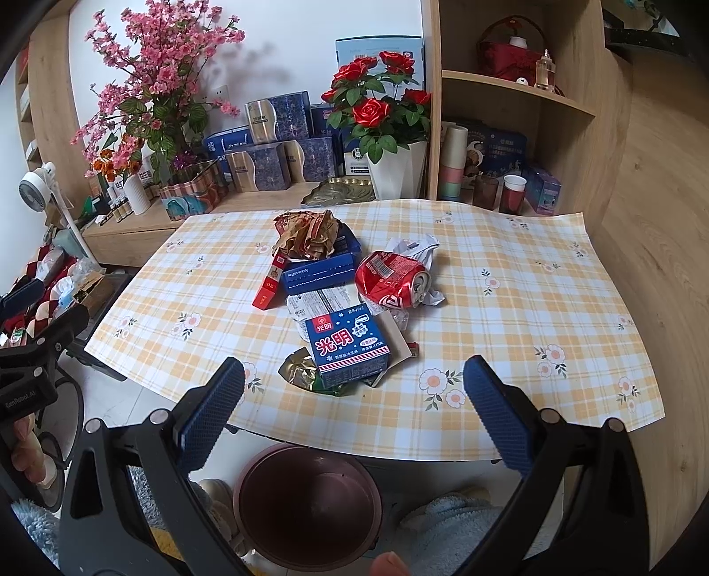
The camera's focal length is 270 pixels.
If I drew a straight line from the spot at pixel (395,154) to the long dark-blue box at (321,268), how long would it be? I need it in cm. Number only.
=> 36.4
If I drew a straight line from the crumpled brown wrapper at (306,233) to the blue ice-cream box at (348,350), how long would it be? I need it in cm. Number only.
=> 20.7
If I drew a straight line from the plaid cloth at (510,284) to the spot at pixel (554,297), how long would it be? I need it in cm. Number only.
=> 9.8
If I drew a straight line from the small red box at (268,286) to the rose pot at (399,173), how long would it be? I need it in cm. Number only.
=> 43.6
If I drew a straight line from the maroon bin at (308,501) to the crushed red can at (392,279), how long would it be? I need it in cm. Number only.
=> 57.4
